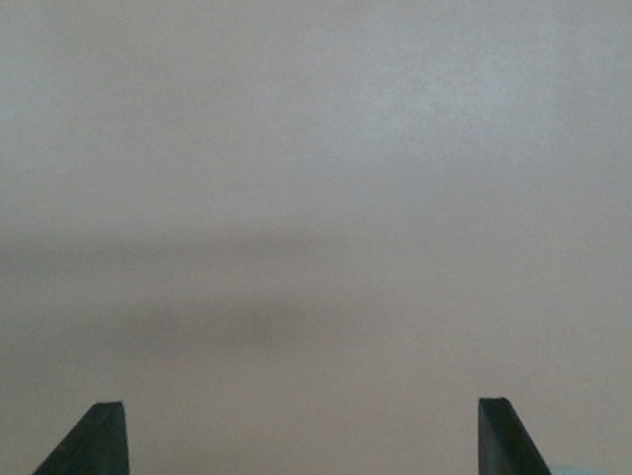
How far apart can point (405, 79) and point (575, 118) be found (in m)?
0.184

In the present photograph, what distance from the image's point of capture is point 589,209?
623 mm

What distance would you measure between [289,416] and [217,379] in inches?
3.51

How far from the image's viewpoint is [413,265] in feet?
2.104

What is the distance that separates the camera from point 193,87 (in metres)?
0.625

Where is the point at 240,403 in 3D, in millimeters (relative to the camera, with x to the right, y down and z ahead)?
(-82, 179, 673)

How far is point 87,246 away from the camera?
656mm

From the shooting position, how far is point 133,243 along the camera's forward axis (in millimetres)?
653

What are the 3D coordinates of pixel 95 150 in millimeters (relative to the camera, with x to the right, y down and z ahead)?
(-235, -93, 640)

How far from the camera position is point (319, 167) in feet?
2.070

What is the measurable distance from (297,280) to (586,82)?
0.371m

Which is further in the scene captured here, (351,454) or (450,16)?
(351,454)

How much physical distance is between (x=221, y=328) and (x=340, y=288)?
13.6 cm

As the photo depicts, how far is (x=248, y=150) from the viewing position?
632 millimetres

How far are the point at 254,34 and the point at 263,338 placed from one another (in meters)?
0.323

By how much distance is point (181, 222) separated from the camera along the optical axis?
0.647 m

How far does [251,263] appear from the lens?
25.58 inches

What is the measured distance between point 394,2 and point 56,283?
470 millimetres

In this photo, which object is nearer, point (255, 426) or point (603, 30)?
point (603, 30)

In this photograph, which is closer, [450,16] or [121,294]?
[450,16]

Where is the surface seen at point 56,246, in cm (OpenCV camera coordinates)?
(-27.9, 0.9, 65.8)
